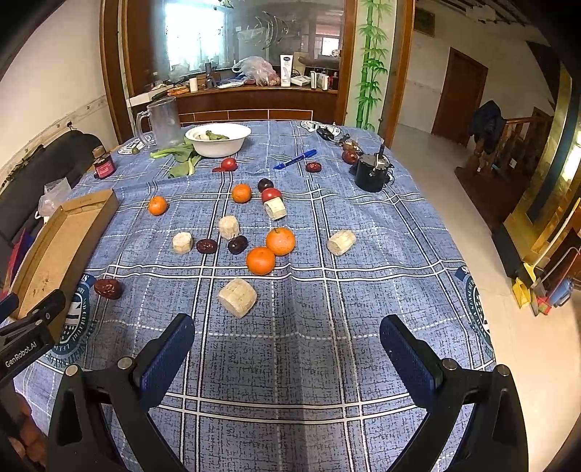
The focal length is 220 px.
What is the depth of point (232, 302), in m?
0.20
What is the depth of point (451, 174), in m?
2.21
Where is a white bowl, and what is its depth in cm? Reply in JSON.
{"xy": [218, 145], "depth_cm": 41.3}
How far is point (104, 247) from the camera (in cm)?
27.6
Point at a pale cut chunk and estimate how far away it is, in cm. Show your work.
Pixel: (237, 296)
Edge pixels: (225, 285), (250, 309)
Span in pixels = sqrt((250 - 225)**2 + (309 - 285)**2) = 35 px
True span ~ 3.4 cm
Distance from the camera = focal length * true span / span in pixels = 220 * 3.4 / 35 = 21.4 cm
